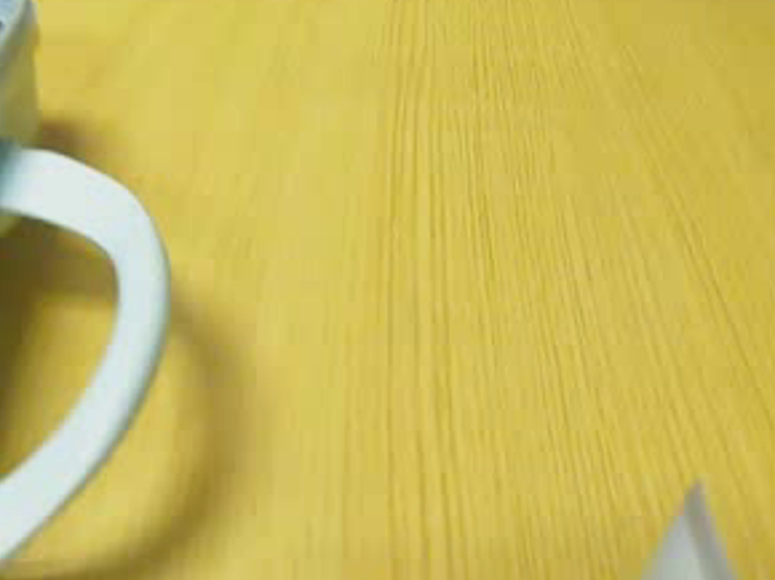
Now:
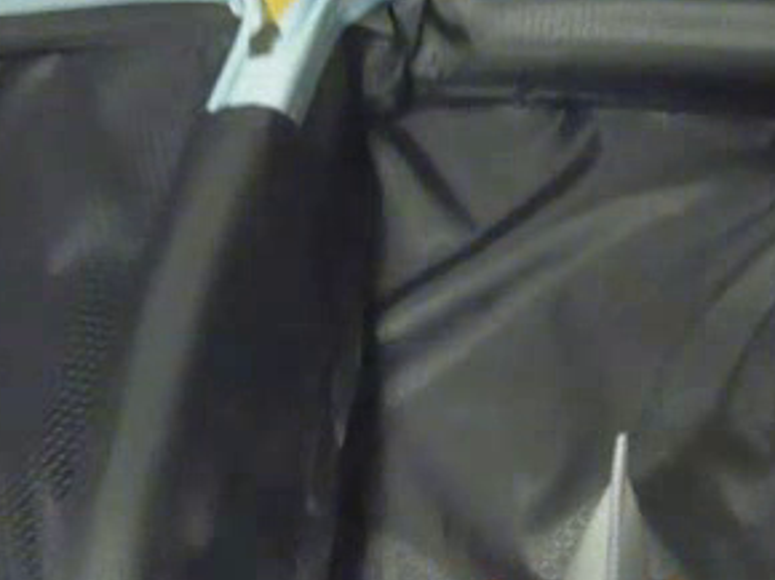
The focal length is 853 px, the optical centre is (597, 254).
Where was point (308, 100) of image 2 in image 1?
out of view
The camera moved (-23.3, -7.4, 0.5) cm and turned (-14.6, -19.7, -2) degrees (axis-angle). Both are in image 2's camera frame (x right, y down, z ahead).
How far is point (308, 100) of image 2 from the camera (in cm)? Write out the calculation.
In image 1: out of view, so can't triangulate
Estimated depth ≈ 22.1 cm
